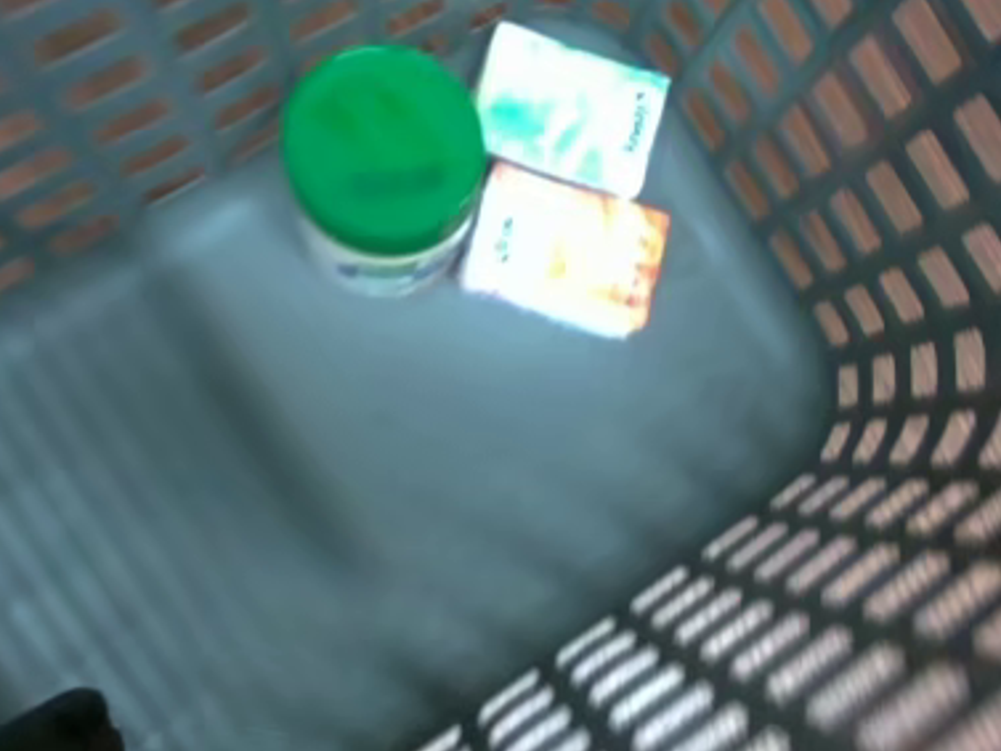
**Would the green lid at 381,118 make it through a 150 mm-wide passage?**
yes

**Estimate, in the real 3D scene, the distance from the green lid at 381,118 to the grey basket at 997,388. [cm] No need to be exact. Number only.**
22

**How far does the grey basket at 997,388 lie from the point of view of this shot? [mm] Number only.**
286

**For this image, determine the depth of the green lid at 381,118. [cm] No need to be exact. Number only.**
28

